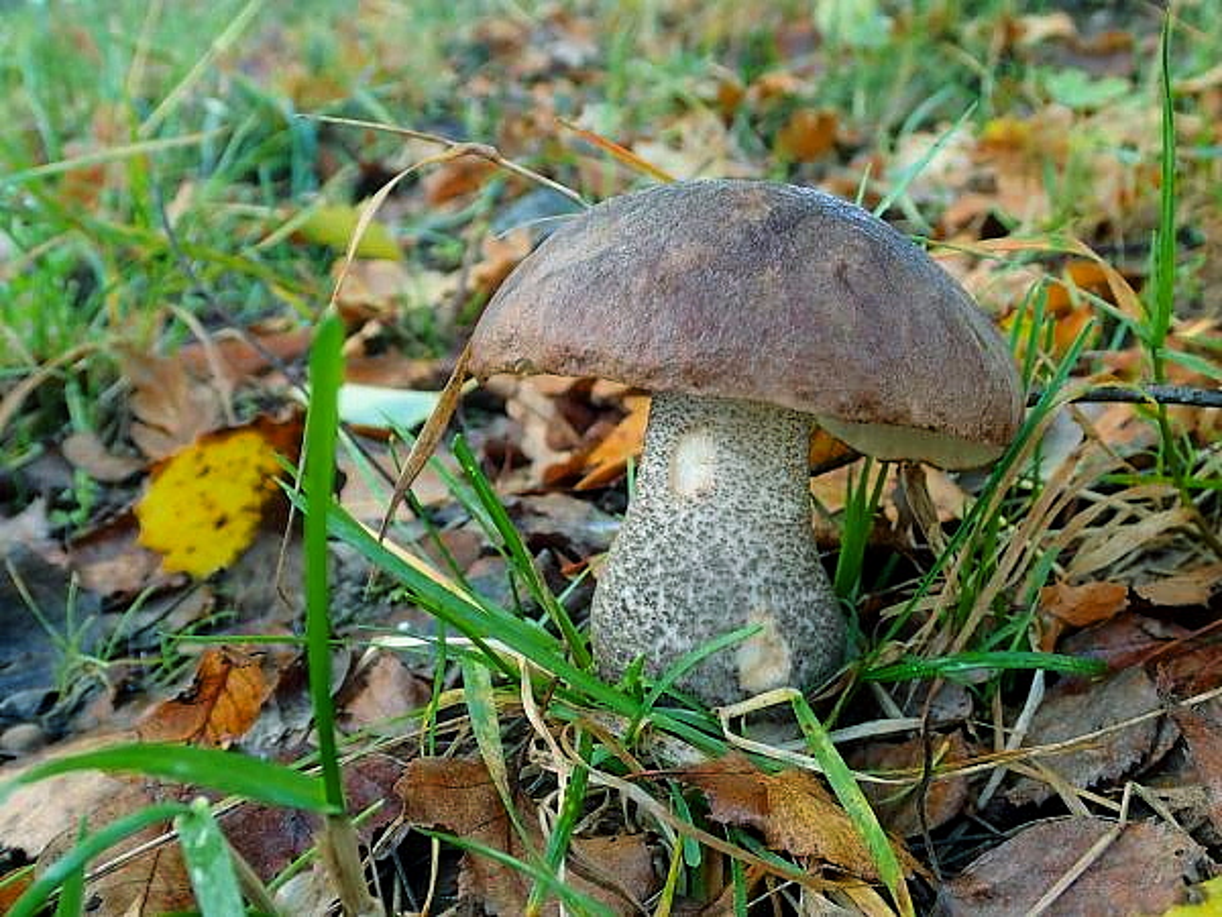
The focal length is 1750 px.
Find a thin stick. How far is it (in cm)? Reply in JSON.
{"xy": [461, 151], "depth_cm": 38.6}
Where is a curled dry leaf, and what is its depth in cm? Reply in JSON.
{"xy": [783, 812], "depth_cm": 33.7}
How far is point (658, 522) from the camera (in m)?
0.382
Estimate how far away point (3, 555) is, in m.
0.490
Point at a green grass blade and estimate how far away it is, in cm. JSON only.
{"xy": [314, 536], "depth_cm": 27.0}
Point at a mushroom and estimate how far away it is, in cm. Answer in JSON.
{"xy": [748, 404], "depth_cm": 37.2}
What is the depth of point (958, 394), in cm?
33.8
